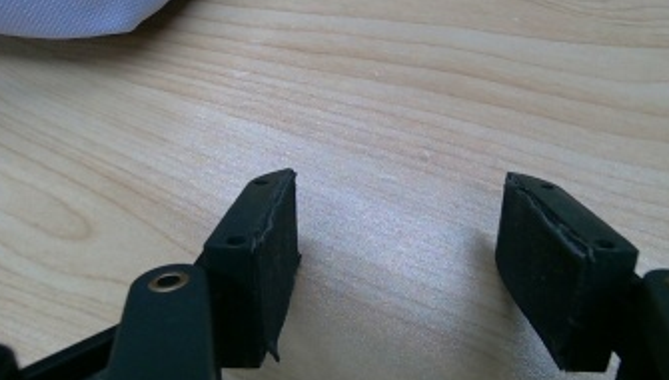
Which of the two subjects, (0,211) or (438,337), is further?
(0,211)

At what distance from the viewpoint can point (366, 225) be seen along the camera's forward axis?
0.375 feet

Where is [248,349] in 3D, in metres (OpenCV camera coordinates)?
(-0.014, 0.026, 0.072)

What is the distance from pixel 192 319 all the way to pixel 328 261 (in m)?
0.05

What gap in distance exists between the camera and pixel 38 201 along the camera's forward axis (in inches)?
4.85

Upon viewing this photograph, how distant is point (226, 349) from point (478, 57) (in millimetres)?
118

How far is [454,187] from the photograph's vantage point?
0.12 m

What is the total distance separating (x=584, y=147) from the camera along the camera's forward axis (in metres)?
0.12

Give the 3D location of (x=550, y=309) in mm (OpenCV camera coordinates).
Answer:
(37, 21, 72)

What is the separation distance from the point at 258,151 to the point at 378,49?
54mm

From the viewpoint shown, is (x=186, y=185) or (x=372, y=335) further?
(x=186, y=185)

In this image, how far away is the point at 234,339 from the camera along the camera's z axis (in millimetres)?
72

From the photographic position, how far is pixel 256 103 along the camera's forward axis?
136mm

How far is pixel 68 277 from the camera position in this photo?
0.11 metres

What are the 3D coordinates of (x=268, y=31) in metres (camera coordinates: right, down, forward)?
(-0.023, -0.055, 0.152)

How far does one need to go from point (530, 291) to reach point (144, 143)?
11.1 cm

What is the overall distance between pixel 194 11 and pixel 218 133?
57 millimetres

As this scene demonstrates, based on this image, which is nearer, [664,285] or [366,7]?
[664,285]

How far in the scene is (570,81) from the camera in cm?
13.5

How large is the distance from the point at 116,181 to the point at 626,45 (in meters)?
0.17

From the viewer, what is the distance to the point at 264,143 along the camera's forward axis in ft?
0.42

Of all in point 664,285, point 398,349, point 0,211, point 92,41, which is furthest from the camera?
point 92,41

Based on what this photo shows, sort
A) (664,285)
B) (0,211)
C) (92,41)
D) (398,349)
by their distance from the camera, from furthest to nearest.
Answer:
(92,41) → (0,211) → (398,349) → (664,285)
